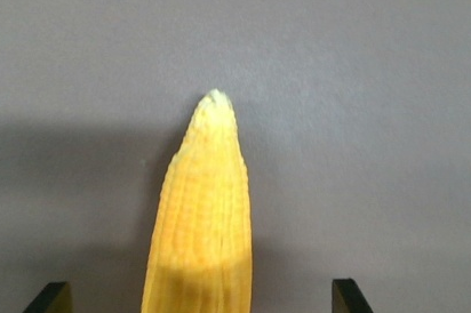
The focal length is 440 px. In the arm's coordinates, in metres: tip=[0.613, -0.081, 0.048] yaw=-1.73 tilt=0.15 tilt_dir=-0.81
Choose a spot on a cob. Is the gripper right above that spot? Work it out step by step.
Cob: at (201, 238)
Spot straight below the gripper: (202, 277)
Gap right in the picture ≈ 0.000 m
Gap up in the picture ≈ 0.015 m
Picture right, in the arm's axes = (cos(yaw), sin(yaw)) = (cos(-1.73), sin(-1.73)) = (-0.159, -0.987)
Picture up, in the arm's axes = (-sin(yaw), cos(yaw)) = (0.987, -0.159)
Move = gap right × picture right + gap up × picture up = 0.000 × (-0.159, -0.987) + 0.015 × (0.987, -0.159) = (0.015, -0.002) m
New position = tip + move = (0.613, -0.081) + (0.015, -0.002) = (0.628, -0.083) m
Length of the move = √(0.015² + (-0.002)²) = 0.015 m
Lined up (within 0.02 m)? 0.015 < 0.02, so yes
